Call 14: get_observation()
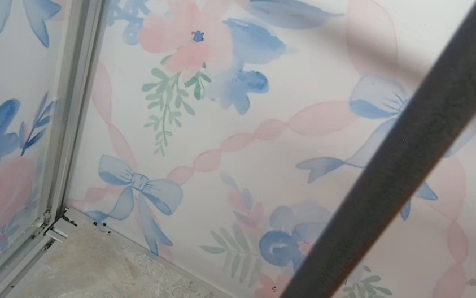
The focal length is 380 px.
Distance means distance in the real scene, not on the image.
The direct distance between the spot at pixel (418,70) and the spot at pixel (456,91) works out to 37 cm.
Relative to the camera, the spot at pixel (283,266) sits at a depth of 60 cm.
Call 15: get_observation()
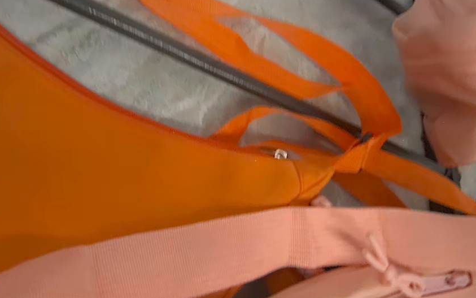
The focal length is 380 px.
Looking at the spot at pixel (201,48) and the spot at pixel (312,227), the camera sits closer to the spot at pixel (312,227).
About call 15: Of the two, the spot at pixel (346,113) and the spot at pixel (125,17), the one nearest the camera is the spot at pixel (125,17).
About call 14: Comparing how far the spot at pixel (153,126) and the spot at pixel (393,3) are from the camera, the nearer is the spot at pixel (393,3).
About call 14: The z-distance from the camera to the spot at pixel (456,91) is 11 cm.
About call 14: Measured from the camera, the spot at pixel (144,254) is 60 cm away.
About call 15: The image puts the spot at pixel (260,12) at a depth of 37 cm.
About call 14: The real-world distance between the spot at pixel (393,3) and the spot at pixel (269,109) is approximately 17 cm.
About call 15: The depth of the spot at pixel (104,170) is 23 cm.
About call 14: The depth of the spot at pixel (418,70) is 45 cm.
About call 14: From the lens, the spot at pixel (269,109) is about 50 cm away.
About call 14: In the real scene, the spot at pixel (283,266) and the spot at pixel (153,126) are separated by 28 cm, point to point.
